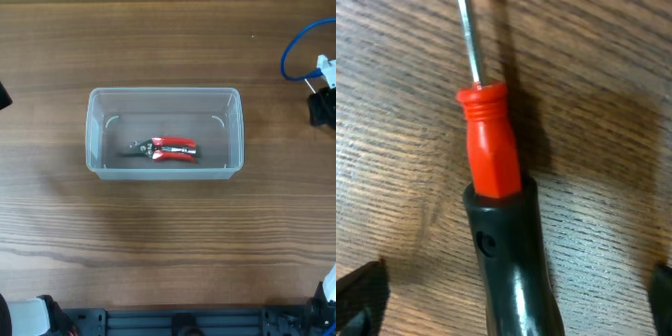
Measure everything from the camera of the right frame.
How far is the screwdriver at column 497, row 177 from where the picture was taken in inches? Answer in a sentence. By my estimate, the screwdriver at column 497, row 177 is 2.6 inches from the camera.
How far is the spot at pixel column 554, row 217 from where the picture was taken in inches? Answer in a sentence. By my estimate, the spot at pixel column 554, row 217 is 3.4 inches from the camera.
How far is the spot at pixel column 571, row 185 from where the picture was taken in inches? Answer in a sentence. By my estimate, the spot at pixel column 571, row 185 is 3.2 inches from the camera.
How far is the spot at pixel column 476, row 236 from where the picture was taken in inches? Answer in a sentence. By my estimate, the spot at pixel column 476, row 236 is 2.8 inches from the camera.
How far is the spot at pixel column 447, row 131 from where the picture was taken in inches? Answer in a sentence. By my estimate, the spot at pixel column 447, row 131 is 3.0 inches from the camera.
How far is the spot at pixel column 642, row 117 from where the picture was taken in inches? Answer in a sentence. By my estimate, the spot at pixel column 642, row 117 is 2.8 inches from the camera.
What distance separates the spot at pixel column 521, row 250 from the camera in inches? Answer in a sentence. From the lens, the spot at pixel column 521, row 250 is about 2.8 inches away.
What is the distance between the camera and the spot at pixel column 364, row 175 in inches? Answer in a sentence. Seen from the camera, the spot at pixel column 364, row 175 lies at a depth of 3.3 inches.
